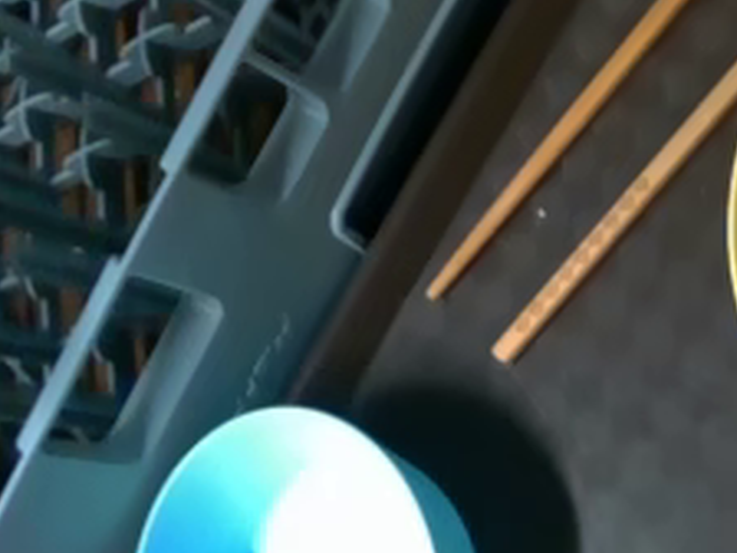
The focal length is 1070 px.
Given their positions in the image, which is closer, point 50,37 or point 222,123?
point 222,123

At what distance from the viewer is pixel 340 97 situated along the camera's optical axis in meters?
0.33

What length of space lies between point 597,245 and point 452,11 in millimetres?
88

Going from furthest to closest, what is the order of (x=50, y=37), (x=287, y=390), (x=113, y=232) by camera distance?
(x=50, y=37) → (x=113, y=232) → (x=287, y=390)

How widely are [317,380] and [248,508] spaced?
0.05m

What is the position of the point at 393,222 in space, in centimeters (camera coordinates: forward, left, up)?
(36.6, -0.9, 1.8)

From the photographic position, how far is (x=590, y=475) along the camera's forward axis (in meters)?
0.32

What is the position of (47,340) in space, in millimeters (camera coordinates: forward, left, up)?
(445, 133, -27)

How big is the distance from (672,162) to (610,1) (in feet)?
0.20

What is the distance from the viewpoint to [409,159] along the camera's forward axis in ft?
1.19

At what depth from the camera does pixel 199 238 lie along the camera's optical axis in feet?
1.06

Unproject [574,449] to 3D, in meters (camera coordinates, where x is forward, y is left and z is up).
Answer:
(0.324, -0.063, -0.053)

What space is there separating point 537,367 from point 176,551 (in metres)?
0.14

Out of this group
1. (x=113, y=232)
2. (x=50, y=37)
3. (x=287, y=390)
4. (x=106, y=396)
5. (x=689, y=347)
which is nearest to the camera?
(x=689, y=347)

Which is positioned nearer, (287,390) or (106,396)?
(106,396)

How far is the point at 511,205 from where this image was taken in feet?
1.15

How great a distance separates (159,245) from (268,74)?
6.0 cm

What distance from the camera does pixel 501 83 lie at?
0.36 metres

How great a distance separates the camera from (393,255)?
367 millimetres

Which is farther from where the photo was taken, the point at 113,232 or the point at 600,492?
the point at 113,232

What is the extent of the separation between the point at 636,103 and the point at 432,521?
0.473ft

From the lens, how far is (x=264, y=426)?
0.34 meters

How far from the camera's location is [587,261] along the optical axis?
33.1 centimetres
